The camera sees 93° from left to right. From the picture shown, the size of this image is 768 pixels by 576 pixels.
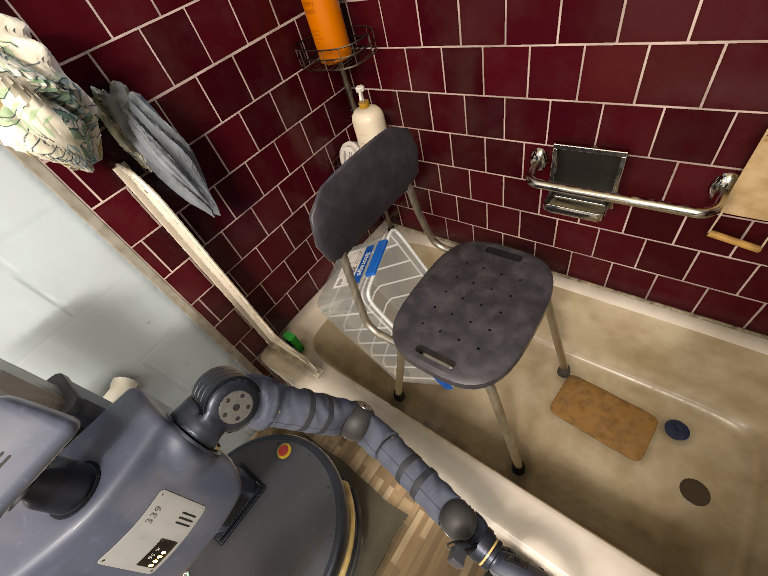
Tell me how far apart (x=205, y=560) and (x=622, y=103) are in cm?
154.5

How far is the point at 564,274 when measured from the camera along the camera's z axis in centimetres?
121.5

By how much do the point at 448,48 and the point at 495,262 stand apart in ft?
1.84

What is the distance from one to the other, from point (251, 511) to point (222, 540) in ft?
0.32

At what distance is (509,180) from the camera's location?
3.540ft

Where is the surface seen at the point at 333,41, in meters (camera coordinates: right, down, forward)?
(-0.128, -0.625, 0.927)

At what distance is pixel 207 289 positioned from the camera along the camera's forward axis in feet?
3.46

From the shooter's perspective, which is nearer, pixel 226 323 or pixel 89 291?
pixel 89 291

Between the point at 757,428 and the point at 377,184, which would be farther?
the point at 757,428

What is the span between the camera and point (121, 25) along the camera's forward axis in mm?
718

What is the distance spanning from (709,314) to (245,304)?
51.24 inches

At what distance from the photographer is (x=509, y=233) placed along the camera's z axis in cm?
123.0

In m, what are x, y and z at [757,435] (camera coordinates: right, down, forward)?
(1.066, 0.421, 1.044)

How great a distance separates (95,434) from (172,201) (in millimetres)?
542

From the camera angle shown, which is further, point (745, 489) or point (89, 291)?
point (745, 489)

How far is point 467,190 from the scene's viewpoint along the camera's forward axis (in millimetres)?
1204

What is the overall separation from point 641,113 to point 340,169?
645 millimetres

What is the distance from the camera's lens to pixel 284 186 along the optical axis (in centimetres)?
114.6

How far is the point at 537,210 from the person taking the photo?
1096 mm

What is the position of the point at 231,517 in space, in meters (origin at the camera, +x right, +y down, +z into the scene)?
(-0.434, 0.653, 1.041)

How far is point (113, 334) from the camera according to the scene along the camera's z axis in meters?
0.90
